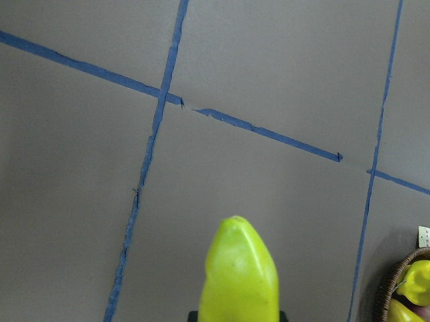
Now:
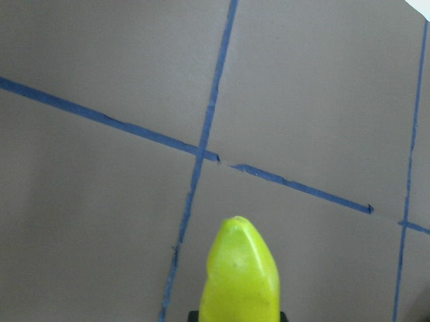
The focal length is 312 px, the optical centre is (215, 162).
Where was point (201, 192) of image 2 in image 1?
[164, 135]
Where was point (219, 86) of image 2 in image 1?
[182, 25]
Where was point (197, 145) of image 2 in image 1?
[159, 87]
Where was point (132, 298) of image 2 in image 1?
[94, 238]
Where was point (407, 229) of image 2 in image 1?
[375, 177]
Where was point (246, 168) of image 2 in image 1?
[212, 112]
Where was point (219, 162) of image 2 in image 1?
[183, 105]
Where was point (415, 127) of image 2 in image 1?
[389, 76]
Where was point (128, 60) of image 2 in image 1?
out of view
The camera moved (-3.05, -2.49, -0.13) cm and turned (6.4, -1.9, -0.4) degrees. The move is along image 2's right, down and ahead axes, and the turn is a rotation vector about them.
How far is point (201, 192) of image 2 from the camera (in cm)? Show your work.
Match in image 1: (164, 135)
Lens distortion: small
With the camera's turn undone = (164, 135) rotated by (-6.4, 1.9, 0.4) degrees = (175, 170)
Disparity in x = 175 − 201 = -26 px
Pixels from centre = 175 − 215 = -40 px
Depth = (focal length × move right − pixels from centre × move ahead) ÷ disparity = (312 × (-3.05) − (-40) × (-0.13)) ÷ (-26) = (-951.6 − 5.2) ÷ (-26) = -956.8 ÷ (-26) = 36.8 cm
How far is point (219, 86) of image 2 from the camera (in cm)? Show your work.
Match in image 1: (182, 25)
Lens distortion: small
With the camera's turn undone = (182, 25) rotated by (-6.4, 1.9, 0.4) degrees = (194, 65)
Disparity in x = 194 − 219 = -25 px
Pixels from centre = 194 − 215 = -21 px
Depth = (focal length × move right − pixels from centre × move ahead) ÷ disparity = (312 × (-3.05) − (-21) × (-0.13)) ÷ (-25) = (-951.6 − 2.73) ÷ (-25) = -954.33 ÷ (-25) = 38.2 cm
